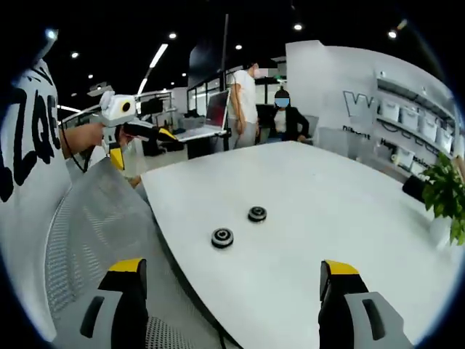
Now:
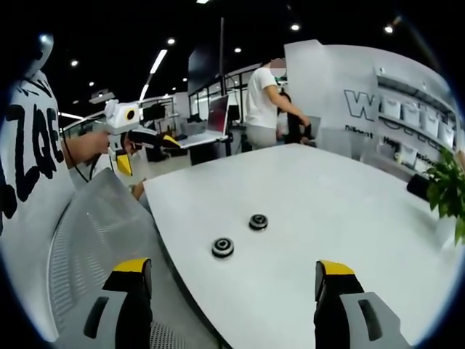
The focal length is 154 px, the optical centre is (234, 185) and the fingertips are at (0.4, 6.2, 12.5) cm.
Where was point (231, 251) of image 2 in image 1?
[230, 242]
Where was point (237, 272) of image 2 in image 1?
[236, 263]
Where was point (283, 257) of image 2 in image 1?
[282, 249]
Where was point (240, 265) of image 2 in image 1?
[240, 257]
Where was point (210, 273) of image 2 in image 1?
[210, 264]
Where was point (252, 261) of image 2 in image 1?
[252, 252]
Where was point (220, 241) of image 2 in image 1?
[220, 231]
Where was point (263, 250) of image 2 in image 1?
[262, 242]
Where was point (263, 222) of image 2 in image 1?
[262, 214]
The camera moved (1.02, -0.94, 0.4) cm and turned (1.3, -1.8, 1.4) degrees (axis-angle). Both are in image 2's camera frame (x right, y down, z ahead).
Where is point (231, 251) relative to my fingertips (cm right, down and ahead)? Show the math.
Same point in image 1: (230, 242)
Lens distortion: small
Without the rotation = (230, 242) rotated by (-1.3, 1.8, -1.4) degrees = (236, 246)
Parallax in x = 236 - 231 = 5 px, too small to triangulate
Estimated depth ≈ 26.7 cm
Right of the camera ≈ -0.5 cm
Down from the camera ≈ 12.2 cm
Offset = (right, down, depth) - fingertips = (-0.5, 12.2, 26.7) - (0.4, 6.2, 12.5) = (-0.9, 6.0, 14.2) cm
Between the fingers? no
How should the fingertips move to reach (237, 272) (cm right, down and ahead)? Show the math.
Same point in image 1: (236, 263)
Lens distortion: too large to triangulate
Estimated depth ≈ 24.0 cm
Right of the camera ≈ 0.6 cm
Down from the camera ≈ 15.2 cm
Offset = (right, down, depth) - fingertips = (0.6, 15.2, 24.0) - (0.4, 6.2, 12.5) = (0.2, 9.0, 11.5) cm
Between the fingers? no
